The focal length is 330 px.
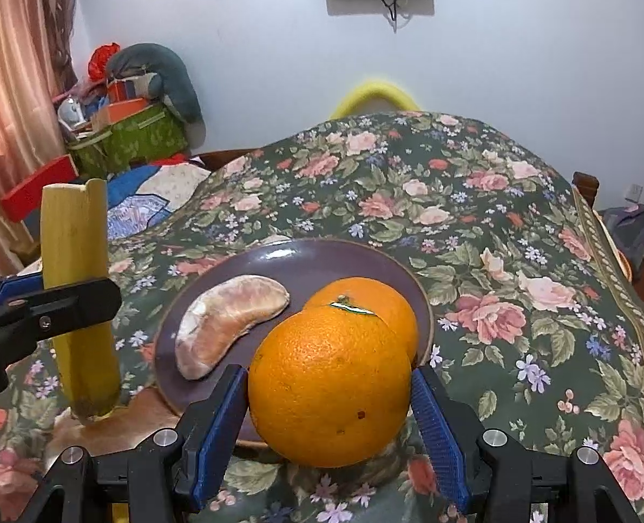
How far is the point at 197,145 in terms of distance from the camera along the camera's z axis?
1645 millimetres

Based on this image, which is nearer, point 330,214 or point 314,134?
point 330,214

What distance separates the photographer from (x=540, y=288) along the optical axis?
0.247 m

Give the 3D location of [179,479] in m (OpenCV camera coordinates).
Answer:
(-0.033, 0.049, 0.059)

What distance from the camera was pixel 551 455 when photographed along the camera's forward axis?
0.199 ft

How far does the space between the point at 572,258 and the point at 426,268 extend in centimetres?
18.5

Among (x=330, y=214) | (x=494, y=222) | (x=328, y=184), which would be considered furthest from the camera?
(x=328, y=184)

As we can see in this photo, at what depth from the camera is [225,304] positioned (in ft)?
0.768

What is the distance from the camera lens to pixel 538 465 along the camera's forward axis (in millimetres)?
58

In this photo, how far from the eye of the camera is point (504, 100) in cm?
108.2

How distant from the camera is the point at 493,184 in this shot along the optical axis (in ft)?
1.342

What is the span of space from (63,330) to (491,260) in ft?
1.008

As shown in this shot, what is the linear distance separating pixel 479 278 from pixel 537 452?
0.696ft

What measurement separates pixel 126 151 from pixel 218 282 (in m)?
1.364

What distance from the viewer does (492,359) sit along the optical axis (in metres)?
0.185

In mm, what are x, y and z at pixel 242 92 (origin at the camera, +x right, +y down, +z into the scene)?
(-368, -795, 1397)

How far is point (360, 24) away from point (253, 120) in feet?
2.211

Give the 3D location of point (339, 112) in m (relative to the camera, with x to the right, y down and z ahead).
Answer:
(0.072, -0.633, 1.324)

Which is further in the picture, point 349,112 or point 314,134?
point 349,112

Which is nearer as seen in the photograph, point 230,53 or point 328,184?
point 328,184

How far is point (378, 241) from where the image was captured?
0.351 metres

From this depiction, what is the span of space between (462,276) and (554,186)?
0.299 m

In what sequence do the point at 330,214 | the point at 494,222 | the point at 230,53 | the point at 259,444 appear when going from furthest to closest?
the point at 230,53, the point at 330,214, the point at 494,222, the point at 259,444
